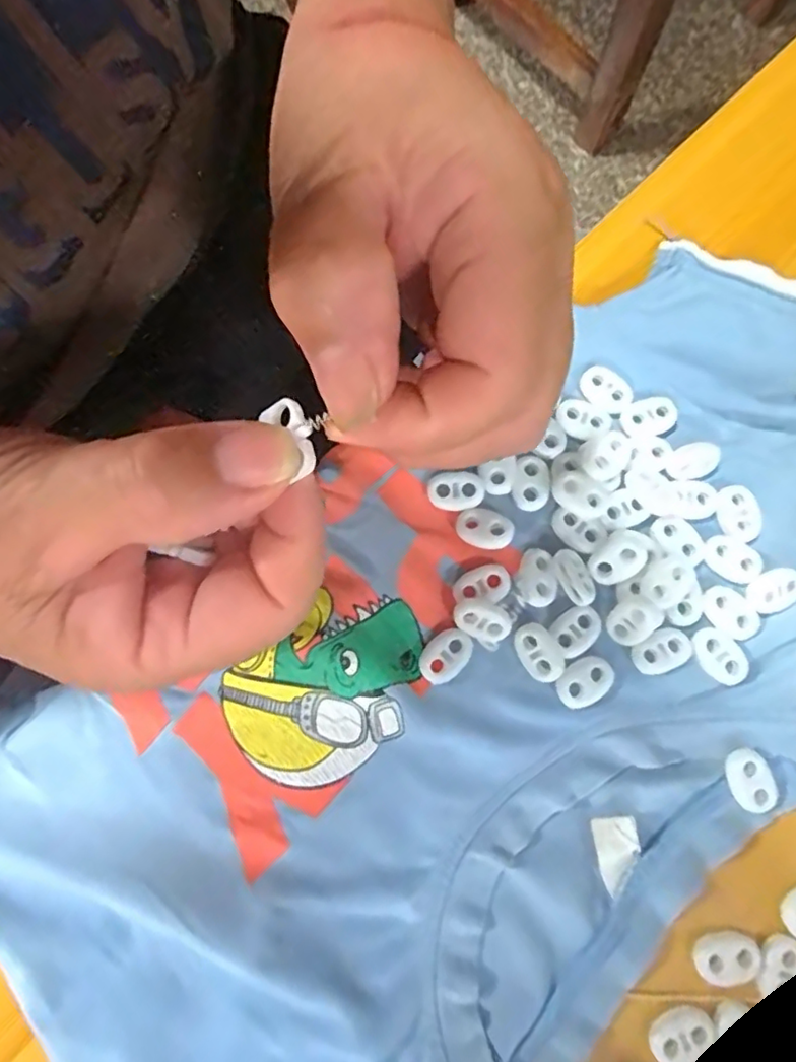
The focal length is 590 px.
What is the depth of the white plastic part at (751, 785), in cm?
21.3
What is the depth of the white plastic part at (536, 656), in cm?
22.1
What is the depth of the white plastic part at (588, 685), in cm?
22.0
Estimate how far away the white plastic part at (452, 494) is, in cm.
23.4
